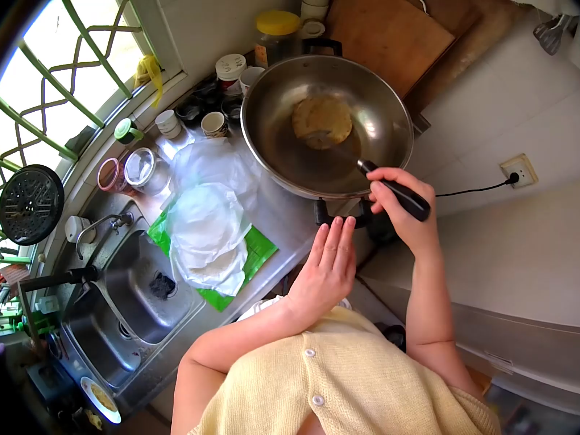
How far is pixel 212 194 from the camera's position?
527 millimetres

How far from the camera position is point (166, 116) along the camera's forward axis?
51.1 cm

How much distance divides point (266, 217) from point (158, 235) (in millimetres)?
298

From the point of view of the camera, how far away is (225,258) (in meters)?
0.532

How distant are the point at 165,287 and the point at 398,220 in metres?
0.777

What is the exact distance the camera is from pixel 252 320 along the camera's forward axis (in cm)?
30.0

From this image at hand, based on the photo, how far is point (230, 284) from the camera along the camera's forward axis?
1.707ft

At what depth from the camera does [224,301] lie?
1.703ft

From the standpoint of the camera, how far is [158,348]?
1.634 ft

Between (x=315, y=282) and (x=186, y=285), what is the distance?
1.901ft

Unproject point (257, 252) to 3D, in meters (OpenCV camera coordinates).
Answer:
(-0.081, 0.085, 0.543)

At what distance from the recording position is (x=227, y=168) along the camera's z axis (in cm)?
56.8

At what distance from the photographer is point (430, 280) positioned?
0.257 m

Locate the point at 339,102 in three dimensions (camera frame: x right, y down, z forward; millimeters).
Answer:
(120, -296, 507)

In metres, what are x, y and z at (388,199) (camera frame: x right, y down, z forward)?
(0.118, -0.022, 0.251)

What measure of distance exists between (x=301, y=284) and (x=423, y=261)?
6.77 inches

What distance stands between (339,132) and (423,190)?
328 mm
